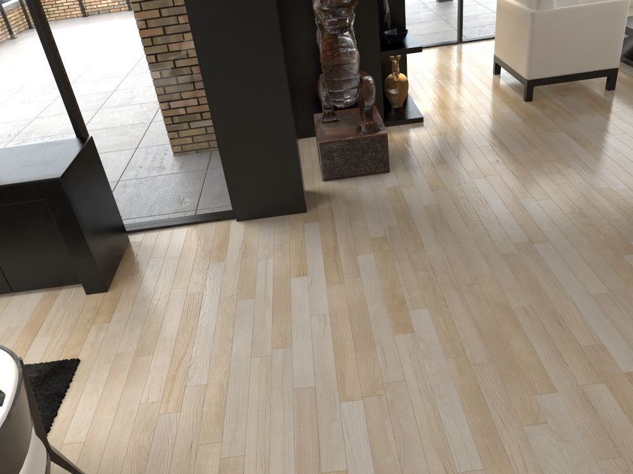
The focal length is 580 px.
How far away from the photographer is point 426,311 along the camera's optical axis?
2.91 m

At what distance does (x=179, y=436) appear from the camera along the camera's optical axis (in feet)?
7.82

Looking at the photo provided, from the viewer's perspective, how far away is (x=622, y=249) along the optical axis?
10.4ft

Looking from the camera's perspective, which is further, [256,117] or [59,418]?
[256,117]

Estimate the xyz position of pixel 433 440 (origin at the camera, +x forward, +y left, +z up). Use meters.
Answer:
(2.20, -0.46, -0.80)

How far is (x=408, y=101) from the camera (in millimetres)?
5667

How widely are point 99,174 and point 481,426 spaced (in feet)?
8.81

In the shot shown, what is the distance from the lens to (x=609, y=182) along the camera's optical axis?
12.7 ft

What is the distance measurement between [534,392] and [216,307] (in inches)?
66.7

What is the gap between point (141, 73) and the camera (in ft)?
11.9

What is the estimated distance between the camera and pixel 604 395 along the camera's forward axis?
2.29 meters

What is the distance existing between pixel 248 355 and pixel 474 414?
1.10 m

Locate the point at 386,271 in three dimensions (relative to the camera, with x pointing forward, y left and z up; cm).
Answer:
(328, -40, -20)

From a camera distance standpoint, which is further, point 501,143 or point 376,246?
point 501,143

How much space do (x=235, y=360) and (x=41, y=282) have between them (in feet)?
4.90

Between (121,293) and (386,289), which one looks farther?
(121,293)

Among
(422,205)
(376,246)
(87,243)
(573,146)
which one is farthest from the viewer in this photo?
(573,146)

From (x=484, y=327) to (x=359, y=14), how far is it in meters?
3.05

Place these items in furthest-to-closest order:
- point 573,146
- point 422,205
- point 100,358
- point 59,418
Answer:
1. point 573,146
2. point 422,205
3. point 100,358
4. point 59,418

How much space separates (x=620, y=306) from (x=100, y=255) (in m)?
2.83

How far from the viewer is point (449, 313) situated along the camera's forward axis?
2.88 metres

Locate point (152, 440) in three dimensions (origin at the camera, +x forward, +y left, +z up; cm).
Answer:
(238, 69, -86)

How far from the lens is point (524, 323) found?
2.74m
